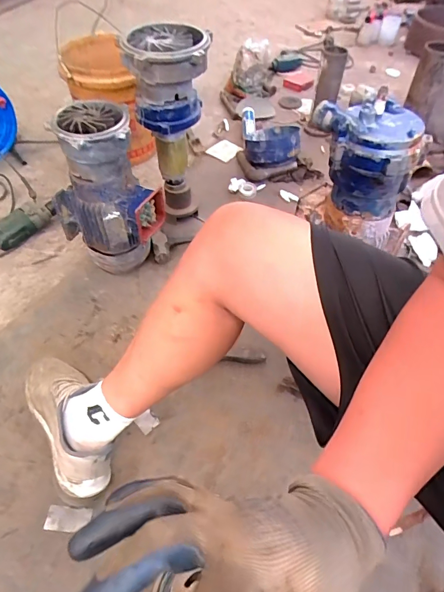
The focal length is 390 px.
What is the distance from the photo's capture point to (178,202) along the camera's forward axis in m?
1.251

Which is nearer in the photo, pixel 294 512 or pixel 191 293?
pixel 294 512

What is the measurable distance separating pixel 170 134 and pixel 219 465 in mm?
830

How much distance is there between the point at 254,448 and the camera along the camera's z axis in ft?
2.638

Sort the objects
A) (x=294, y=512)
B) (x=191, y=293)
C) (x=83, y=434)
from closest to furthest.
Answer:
(x=294, y=512) → (x=191, y=293) → (x=83, y=434)

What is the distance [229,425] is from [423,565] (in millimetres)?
410

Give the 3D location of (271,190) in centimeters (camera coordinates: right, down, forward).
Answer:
(17.7, -37.7, 140.8)

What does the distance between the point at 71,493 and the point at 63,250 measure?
761 mm

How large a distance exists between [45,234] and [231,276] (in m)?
0.951

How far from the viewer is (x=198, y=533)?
0.735ft

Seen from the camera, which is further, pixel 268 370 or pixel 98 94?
pixel 98 94

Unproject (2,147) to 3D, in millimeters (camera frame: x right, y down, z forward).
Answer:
(-808, -546, 1446)

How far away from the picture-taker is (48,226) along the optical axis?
1.258 meters

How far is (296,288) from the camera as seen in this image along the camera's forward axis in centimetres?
46.9

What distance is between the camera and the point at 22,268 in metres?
1.148

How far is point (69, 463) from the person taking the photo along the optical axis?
67.2 cm

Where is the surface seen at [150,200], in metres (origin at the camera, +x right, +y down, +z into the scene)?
(-0.176, -0.235, 0.969)

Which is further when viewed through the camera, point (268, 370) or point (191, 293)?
point (268, 370)

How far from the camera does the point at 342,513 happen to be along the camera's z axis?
0.258 meters

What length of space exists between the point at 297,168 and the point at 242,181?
225 millimetres

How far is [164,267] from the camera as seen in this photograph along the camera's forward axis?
1127 mm

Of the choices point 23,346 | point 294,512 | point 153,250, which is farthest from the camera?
point 153,250

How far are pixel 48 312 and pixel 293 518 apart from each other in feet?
3.026
